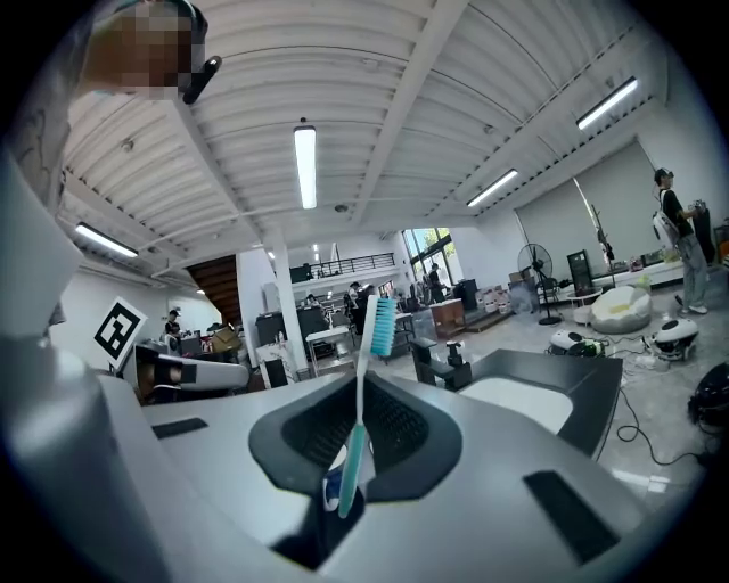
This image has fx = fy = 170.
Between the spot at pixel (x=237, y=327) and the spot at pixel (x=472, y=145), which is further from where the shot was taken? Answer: spot at pixel (x=237, y=327)
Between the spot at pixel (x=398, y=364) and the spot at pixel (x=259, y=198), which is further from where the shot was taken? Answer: spot at pixel (x=398, y=364)
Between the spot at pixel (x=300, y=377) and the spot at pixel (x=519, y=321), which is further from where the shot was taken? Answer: spot at pixel (x=519, y=321)
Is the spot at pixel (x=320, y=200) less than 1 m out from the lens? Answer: no
